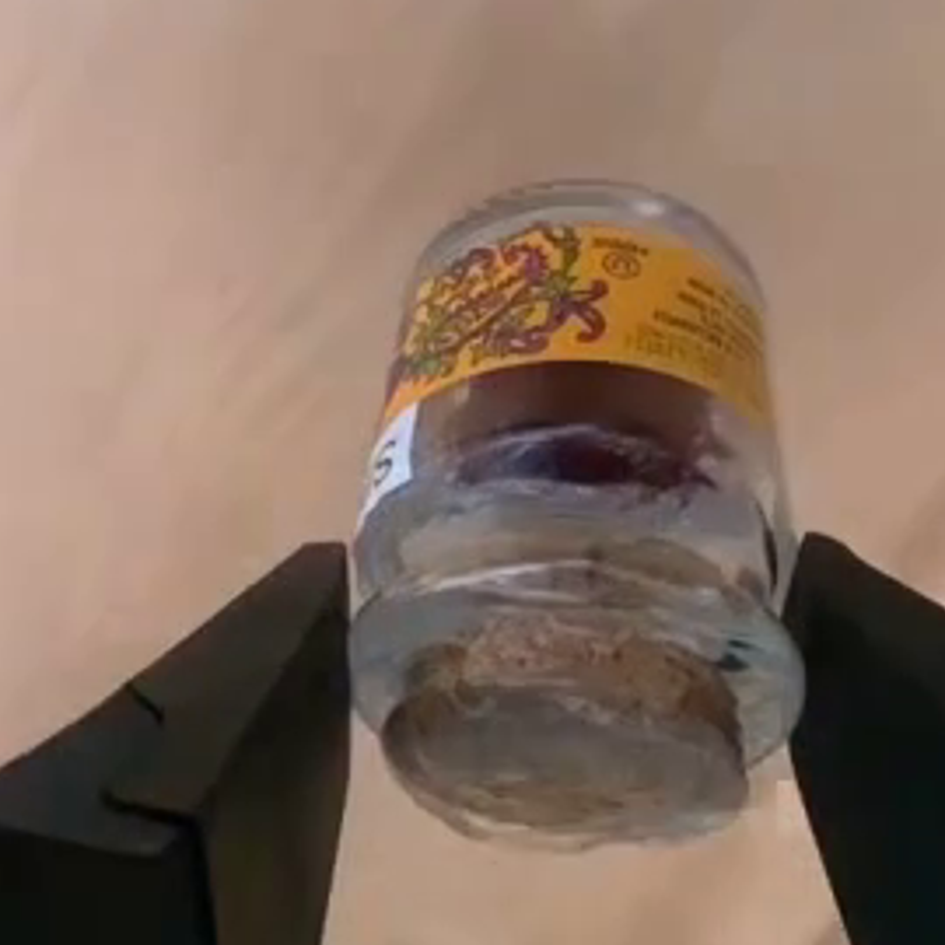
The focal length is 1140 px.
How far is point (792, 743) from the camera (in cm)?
9.6
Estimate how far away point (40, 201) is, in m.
0.166
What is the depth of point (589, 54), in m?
0.163
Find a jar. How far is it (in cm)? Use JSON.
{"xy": [568, 645], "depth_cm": 8.1}
